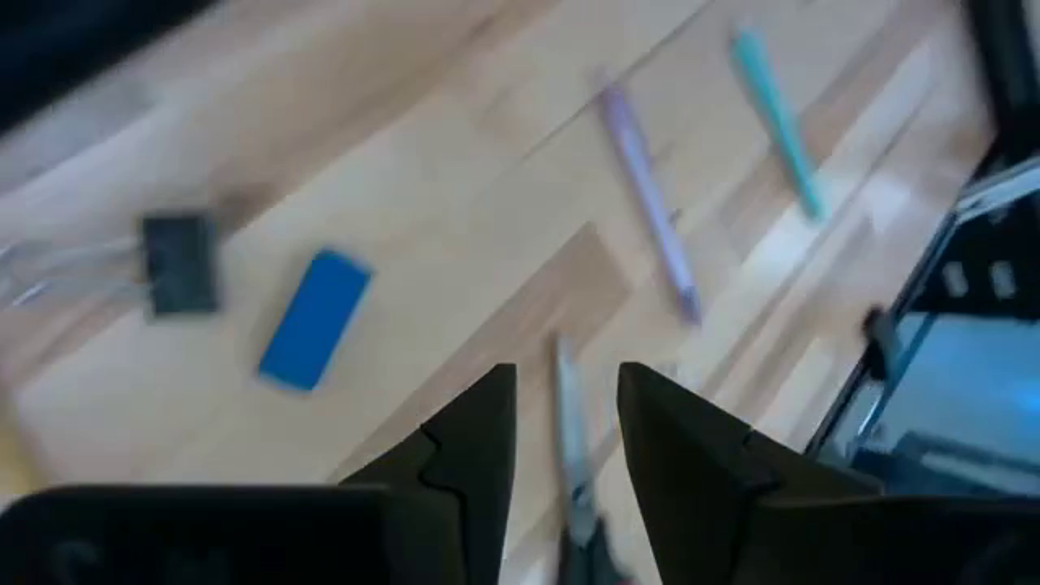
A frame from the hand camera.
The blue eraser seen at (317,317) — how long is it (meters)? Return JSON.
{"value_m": 0.053}
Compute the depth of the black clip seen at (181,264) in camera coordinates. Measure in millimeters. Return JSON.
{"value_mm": 168}
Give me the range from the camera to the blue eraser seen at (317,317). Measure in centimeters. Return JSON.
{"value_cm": 19.1}
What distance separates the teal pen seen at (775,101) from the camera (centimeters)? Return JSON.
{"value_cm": 32.8}
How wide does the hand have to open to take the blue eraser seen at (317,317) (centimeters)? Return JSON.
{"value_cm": 2.2}
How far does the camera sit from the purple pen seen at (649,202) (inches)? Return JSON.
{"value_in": 11.0}
